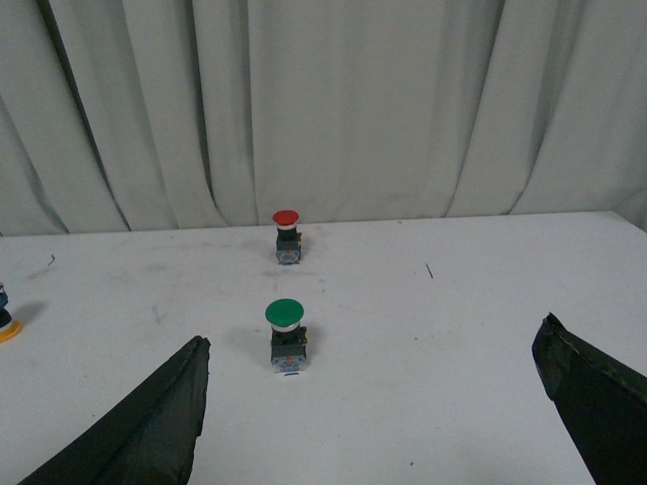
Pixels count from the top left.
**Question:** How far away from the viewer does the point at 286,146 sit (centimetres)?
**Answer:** Somewhere near 61.8 centimetres.

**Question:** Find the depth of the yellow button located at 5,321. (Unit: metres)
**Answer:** The camera is 0.484 metres from the yellow button located at 5,321.

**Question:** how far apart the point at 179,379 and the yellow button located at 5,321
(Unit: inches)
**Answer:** approx 21.3 inches

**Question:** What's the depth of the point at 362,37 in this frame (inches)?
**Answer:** Somewhere near 21.2 inches.

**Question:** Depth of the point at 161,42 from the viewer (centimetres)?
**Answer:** I'd estimate 52.5 centimetres.

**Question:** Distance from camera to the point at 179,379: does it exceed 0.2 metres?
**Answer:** No

